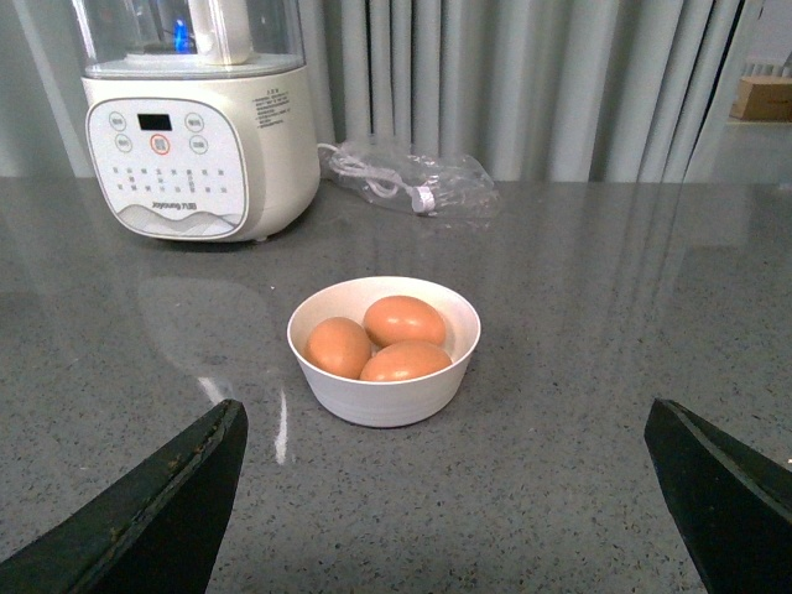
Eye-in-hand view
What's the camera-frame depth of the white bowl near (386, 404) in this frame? Looks like 27.2 centimeters.
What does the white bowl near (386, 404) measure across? It measures about 10.9 centimeters.
